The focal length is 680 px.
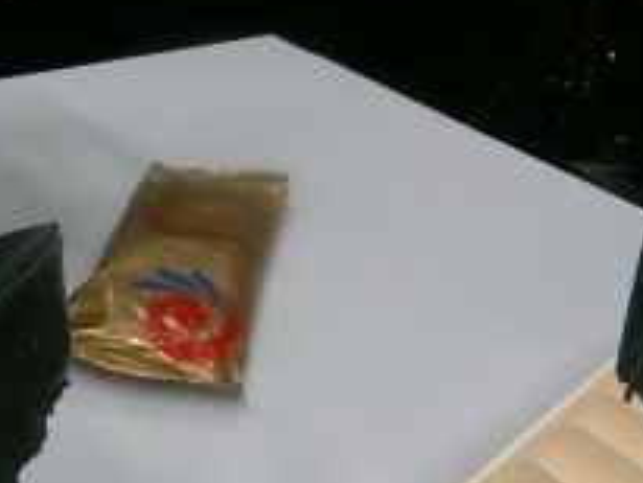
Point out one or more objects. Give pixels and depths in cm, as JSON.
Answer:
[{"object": "packet", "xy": [183, 280], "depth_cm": 34.2}]

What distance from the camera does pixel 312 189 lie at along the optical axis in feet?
1.605

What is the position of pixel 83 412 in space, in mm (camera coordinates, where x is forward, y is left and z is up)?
(294, 105, -75)

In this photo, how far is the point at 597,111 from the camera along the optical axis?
1.955 m

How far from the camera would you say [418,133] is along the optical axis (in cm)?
59.9

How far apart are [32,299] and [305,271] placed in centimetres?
32.7

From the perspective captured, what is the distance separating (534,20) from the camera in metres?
1.519

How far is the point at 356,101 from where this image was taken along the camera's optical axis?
25.11 inches

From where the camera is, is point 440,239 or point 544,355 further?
point 440,239

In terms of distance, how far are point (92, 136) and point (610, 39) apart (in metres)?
1.707

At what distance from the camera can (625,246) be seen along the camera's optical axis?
48.5 cm

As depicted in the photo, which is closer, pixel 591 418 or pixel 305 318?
pixel 591 418

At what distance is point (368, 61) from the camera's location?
1.297m

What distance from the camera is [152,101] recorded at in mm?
576

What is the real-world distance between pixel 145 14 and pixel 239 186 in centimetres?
62.5

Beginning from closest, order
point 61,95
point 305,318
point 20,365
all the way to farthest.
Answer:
point 20,365 < point 305,318 < point 61,95

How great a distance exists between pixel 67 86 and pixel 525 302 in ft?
1.362

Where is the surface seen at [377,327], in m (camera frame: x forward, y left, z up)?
(0.373, -0.030, -0.047)
